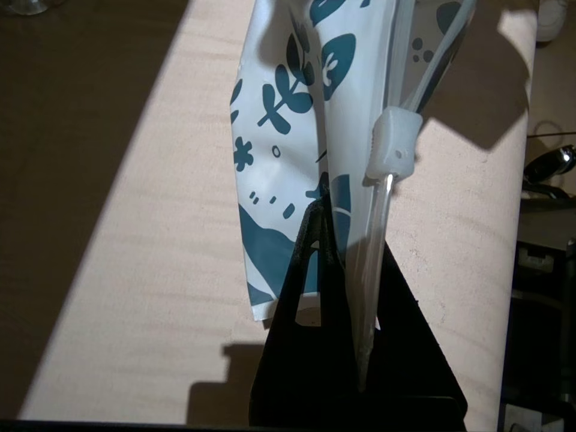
[INFO] sensor-to-spot at pixel [171, 372] distance: 6.8 inches.
[INFO] the spot at pixel [357, 100] range from camera: 3.3 inches.
[INFO] the spot at pixel [48, 92] distance to camera: 8.5 inches.
[INFO] sensor-to-spot at pixel [493, 363] distance: 6.8 inches.
[INFO] the spot at pixel [198, 160] distance from viewpoint: 7.9 inches.
[INFO] the spot at pixel [326, 59] camera depth: 3.5 inches.
[INFO] the spot at pixel [48, 92] ↔ the spot at pixel [198, 160] distance: 3.7 inches.
